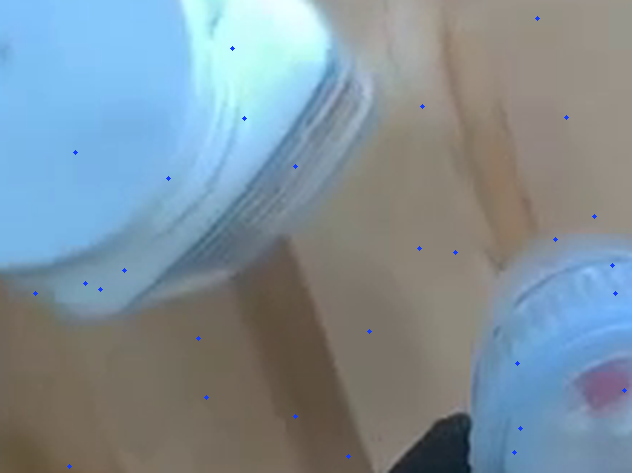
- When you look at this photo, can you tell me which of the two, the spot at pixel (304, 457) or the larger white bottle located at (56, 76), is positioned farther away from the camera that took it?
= spot at pixel (304, 457)
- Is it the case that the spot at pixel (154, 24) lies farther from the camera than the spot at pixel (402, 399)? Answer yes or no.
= No.
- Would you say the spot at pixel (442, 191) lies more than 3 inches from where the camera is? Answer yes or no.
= Yes.
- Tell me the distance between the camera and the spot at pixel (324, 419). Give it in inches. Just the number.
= 7.0
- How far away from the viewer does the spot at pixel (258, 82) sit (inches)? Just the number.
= 4.1
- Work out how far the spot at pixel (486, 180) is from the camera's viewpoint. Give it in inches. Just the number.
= 6.7
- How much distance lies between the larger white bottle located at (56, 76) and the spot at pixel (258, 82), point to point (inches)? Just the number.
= 0.8
